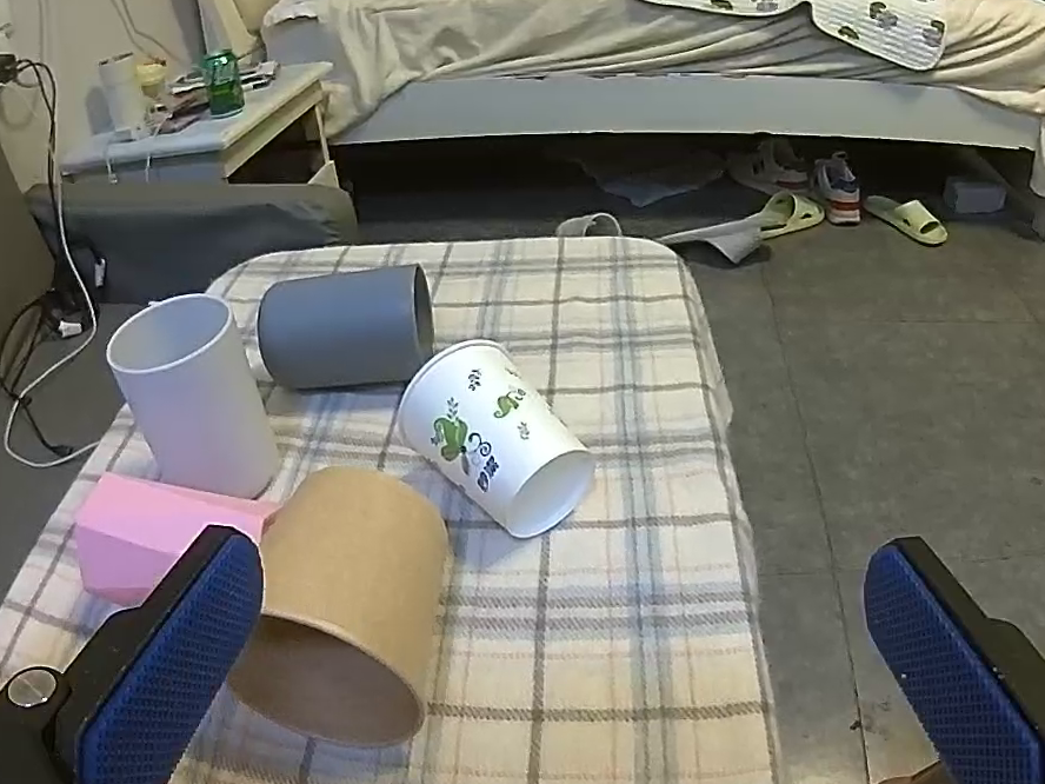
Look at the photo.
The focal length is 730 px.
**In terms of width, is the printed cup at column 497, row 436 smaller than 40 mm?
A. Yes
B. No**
B

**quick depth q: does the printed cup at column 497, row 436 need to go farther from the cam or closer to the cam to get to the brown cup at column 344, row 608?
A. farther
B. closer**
B

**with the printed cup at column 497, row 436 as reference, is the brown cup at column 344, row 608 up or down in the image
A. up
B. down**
B

